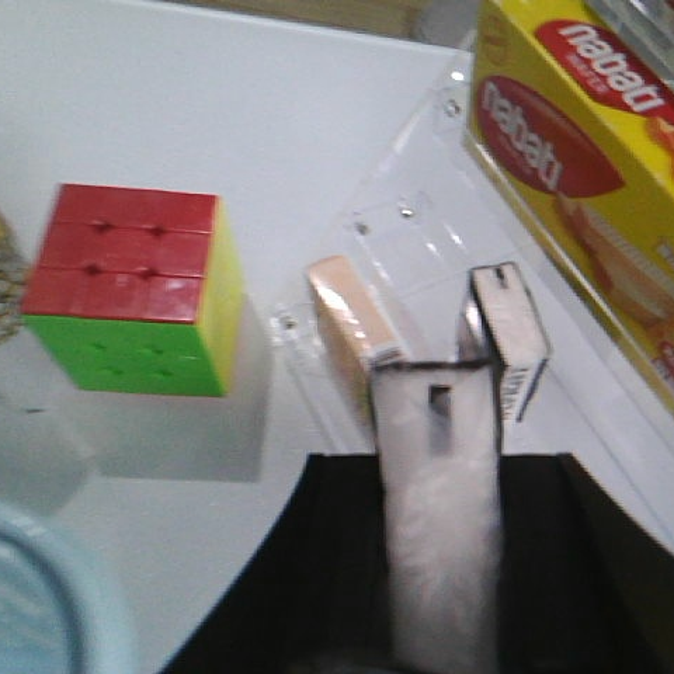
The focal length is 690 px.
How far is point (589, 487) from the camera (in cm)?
10.3
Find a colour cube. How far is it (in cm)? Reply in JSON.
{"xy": [134, 295], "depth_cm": 36.8}
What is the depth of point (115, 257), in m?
0.379
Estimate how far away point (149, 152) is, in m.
0.543
